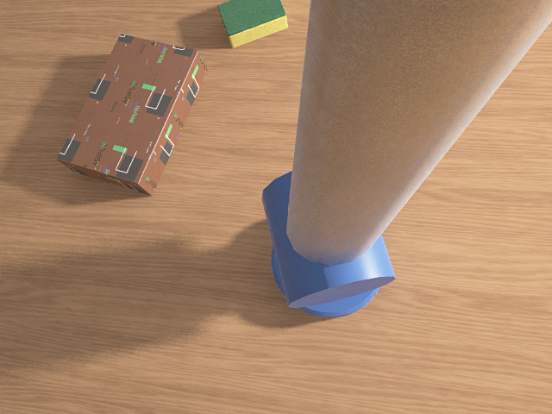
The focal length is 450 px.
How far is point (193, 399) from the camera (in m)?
0.548
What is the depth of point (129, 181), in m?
0.599
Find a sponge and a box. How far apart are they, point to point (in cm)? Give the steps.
Sponge: at (252, 19), depth ≈ 67.2 cm
Box: at (134, 114), depth ≈ 63.0 cm
Offset across the image ≈ 22.1 cm
Depth offset = 67.2 − 63.0 = 4.2 cm
Straight-line distance = √(offset across the image² + depth offset²) = √(22.1² + 4.2²) = 22.5 cm
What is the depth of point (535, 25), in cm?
13.1
